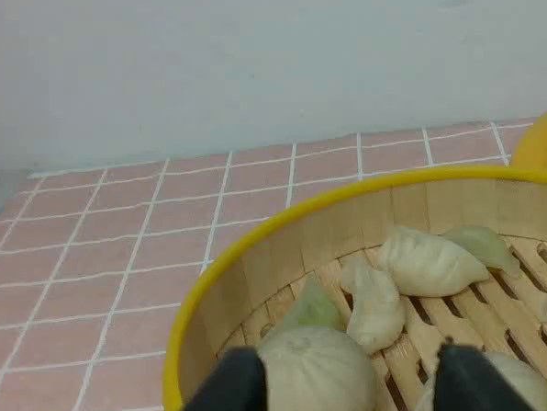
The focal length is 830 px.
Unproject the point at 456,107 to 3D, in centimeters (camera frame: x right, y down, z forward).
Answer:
(12.7, -6.8, 56.6)

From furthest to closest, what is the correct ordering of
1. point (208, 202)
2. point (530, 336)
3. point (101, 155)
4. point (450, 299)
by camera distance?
point (101, 155) > point (208, 202) > point (450, 299) > point (530, 336)

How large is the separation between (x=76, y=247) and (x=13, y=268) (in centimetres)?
3.8

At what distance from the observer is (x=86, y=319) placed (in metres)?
0.449

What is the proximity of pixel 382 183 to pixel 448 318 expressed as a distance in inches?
3.17

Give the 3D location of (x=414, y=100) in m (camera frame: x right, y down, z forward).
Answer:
(0.097, -0.072, 0.567)

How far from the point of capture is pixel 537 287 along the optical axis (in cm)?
39.2

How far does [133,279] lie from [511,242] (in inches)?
8.27

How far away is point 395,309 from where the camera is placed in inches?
15.02

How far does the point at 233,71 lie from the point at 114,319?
205 mm

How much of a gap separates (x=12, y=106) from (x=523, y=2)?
0.359 metres

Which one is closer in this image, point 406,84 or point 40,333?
point 40,333

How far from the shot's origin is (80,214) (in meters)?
0.555

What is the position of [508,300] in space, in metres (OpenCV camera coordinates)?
(0.112, 0.045, 0.388)

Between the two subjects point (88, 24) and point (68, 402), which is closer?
point (68, 402)

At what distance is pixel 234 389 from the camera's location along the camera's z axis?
100 mm

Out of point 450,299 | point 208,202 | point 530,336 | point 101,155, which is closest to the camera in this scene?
point 530,336

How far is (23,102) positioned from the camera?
23.62 inches

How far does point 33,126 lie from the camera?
0.609m

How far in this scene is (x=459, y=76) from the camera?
0.554 m

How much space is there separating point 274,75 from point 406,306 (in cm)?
22.7

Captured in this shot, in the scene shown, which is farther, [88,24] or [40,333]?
[88,24]

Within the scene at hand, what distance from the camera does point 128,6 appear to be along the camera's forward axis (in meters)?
0.553
